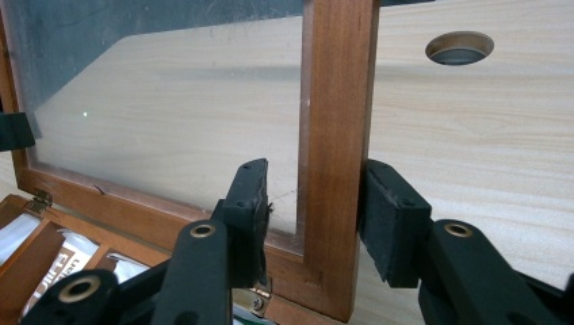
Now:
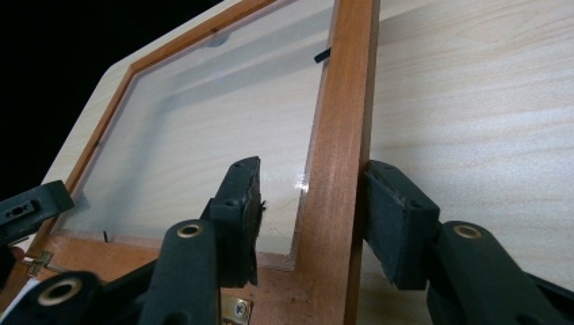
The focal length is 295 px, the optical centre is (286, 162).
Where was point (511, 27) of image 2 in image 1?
[492, 127]
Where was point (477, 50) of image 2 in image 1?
[466, 136]
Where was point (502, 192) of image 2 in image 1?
hidden
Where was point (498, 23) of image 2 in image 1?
[484, 122]
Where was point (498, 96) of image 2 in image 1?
[474, 173]
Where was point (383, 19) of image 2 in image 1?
[401, 88]
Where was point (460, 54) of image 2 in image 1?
[454, 135]
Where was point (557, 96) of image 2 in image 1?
[511, 184]
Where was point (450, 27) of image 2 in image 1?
[450, 112]
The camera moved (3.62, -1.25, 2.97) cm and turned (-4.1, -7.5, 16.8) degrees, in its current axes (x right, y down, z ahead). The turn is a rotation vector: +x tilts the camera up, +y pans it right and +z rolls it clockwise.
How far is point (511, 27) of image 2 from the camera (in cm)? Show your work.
Same point in image 1: (492, 127)
Lens distortion: small
Without the rotation = (492, 127) rotated by (4.1, 7.5, -16.8) degrees = (534, 29)
Disparity in x = 534 − 511 = 23 px
Pixels from centre = 534 − 286 = 248 px
Depth = (focal length × move right − pixels from centre × move ahead) / disparity = (295 × 3.62 − 248 × 2.97) / 23 = (1067.9 − 736.56) / 23 = 331.34 / 23 = 14.4 cm
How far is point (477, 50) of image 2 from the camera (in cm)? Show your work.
Same point in image 1: (466, 136)
Lens distortion: small
Without the rotation = (466, 136) rotated by (4.1, 7.5, -16.8) degrees = (506, 48)
Disparity in x = 506 − 477 = 29 px
Pixels from centre = 506 − 286 = 220 px
Depth = (focal length × move right − pixels from centre × move ahead) / disparity = (295 × 3.62 − 220 × 2.97) / 29 = (1067.9 − 653.4) / 29 = 414.5 / 29 = 14.3 cm
